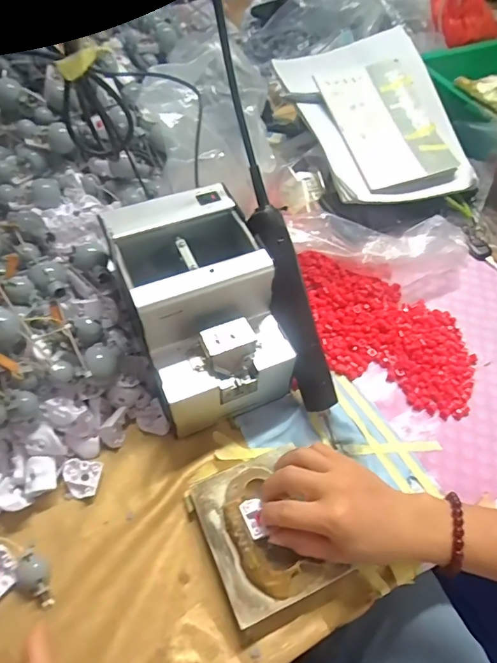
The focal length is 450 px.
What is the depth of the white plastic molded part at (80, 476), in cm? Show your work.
Edge pixels: (78, 458), (78, 499)
Physical size ≈ 3.7 cm
Size in pixels = 499 - 458 = 41 px
Depth = focal length × physical size / size in pixels = 450 × 3.7 / 41 = 40.6 cm
